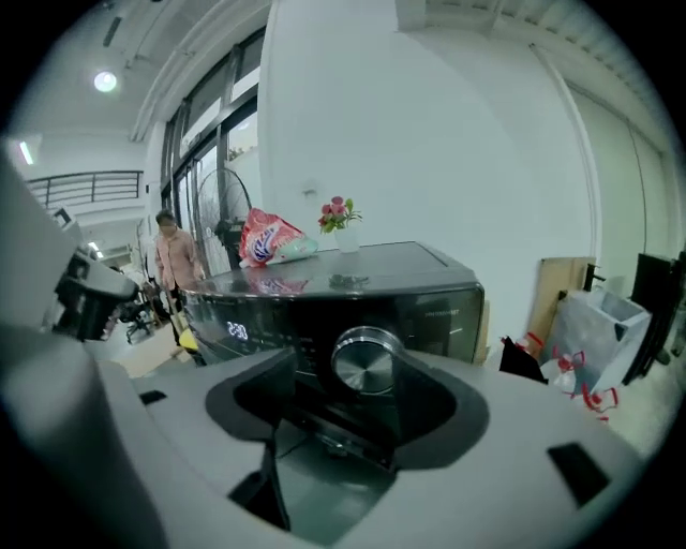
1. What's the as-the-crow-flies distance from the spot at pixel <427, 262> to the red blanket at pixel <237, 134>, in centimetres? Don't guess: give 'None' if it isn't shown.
None
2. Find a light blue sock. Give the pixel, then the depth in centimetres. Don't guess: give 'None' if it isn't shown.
None
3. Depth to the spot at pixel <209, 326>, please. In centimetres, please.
Somewhere near 23 centimeters.
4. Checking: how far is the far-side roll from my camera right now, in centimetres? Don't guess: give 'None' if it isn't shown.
None
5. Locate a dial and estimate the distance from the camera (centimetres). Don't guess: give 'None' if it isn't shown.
<367, 360>, 12 centimeters
